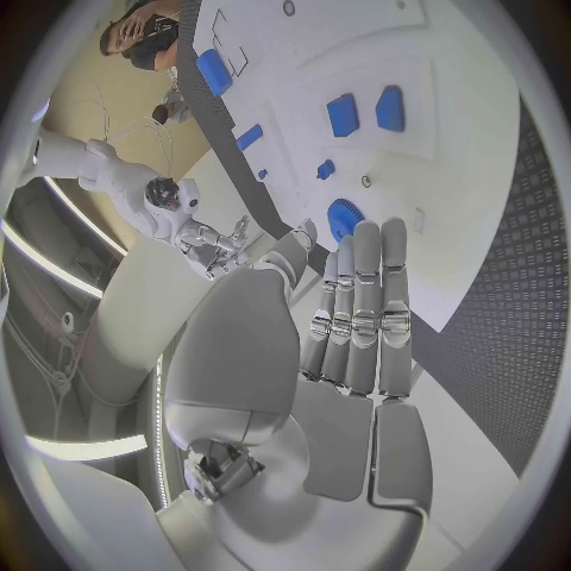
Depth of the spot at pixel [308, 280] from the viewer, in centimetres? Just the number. 124.1
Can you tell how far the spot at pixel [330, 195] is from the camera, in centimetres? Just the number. 18.8
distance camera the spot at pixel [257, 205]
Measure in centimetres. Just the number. 51.5
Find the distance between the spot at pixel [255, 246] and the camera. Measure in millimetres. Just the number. 1593
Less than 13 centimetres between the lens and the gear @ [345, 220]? No.
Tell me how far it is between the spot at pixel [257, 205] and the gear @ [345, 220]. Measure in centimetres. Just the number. 41.9
